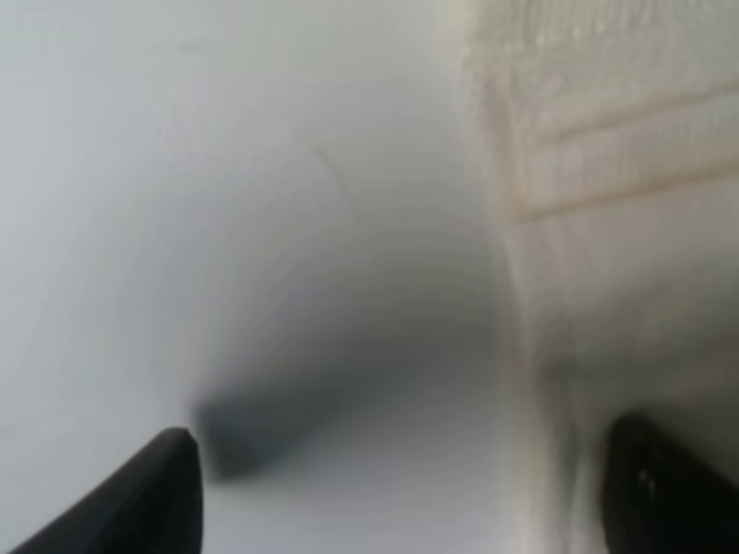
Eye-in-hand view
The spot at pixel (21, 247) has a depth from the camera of 10.9 cm.
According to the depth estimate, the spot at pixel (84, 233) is 10.8 cm from the camera.
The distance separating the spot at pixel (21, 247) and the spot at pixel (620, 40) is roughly 9.2 cm.
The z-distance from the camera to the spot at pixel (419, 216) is 10.6 cm.
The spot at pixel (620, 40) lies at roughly 9.4 cm from the camera.
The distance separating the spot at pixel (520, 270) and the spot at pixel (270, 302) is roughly 4.0 cm.
